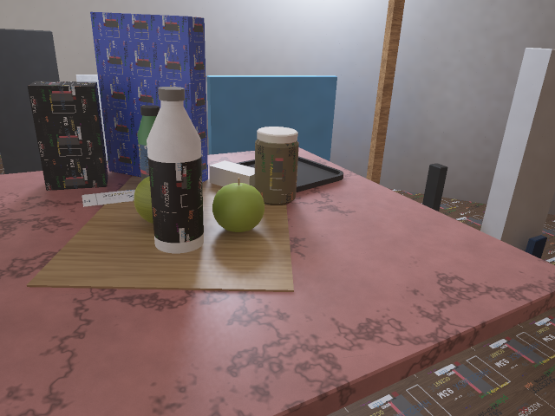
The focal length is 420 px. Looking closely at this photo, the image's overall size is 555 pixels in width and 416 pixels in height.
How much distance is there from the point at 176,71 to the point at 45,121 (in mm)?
228

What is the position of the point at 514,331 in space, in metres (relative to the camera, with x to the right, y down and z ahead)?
(1.070, 0.557, 1.868)

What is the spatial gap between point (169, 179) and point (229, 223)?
0.361ft

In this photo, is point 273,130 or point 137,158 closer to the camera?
point 273,130

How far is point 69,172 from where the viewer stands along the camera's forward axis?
2.432 ft

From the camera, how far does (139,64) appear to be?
733mm

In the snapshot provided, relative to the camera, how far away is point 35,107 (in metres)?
0.688

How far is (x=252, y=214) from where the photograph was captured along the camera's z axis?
0.581 metres

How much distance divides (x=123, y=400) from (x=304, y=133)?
2.277m

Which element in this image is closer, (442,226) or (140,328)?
(140,328)

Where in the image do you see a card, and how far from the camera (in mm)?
[107,198], 712 mm

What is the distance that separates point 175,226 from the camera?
533 mm

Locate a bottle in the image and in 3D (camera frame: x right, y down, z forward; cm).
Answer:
[175, 176], at (-12.2, -3.8, 50.9)

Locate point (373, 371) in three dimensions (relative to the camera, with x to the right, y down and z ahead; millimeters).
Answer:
(85, 145, 370)

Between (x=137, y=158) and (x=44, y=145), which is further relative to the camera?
(x=137, y=158)

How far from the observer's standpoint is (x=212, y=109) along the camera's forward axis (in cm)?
218.6

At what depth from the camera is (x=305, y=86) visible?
2.400 meters

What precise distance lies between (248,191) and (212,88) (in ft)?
5.551

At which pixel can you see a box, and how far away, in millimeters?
(69, 133), 718 millimeters

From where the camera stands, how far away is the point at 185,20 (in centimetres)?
67.3

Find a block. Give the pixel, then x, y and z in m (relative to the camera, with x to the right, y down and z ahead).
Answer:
(231, 173), at (-0.084, -0.062, 0.768)
